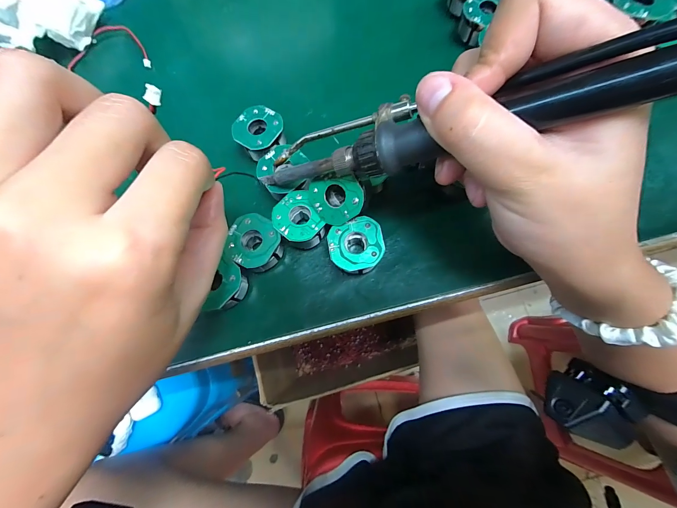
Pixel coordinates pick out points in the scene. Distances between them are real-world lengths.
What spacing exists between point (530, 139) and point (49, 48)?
343 millimetres

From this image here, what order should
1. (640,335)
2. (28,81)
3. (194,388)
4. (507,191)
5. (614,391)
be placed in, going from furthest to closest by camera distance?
(194,388), (614,391), (640,335), (507,191), (28,81)

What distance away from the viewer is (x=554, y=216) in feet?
0.336

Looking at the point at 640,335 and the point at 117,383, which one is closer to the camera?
the point at 117,383

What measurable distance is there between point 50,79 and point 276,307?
13.4 centimetres

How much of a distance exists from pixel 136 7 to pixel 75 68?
7.7 cm

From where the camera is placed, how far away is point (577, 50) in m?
0.092

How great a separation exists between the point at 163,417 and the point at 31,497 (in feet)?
1.537

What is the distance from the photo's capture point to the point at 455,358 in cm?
39.4

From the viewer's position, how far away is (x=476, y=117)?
9.1 cm

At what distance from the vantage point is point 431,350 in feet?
1.403

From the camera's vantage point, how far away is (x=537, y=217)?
0.104 m

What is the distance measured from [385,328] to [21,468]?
0.829m

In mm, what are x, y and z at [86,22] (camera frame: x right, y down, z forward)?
(-205, -188, 241)

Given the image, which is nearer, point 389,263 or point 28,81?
point 28,81

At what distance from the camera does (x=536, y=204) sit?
0.102m

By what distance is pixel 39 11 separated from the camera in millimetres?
227

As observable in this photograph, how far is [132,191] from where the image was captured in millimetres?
84

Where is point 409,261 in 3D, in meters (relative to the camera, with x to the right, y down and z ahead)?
(0.043, 0.005, 0.180)

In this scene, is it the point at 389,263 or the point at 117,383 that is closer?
the point at 117,383

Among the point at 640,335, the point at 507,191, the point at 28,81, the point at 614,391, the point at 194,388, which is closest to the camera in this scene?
the point at 28,81

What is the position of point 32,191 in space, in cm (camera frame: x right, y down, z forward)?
(-7.3, -1.5, 7.1)

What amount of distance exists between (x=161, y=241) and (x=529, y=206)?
0.118 metres
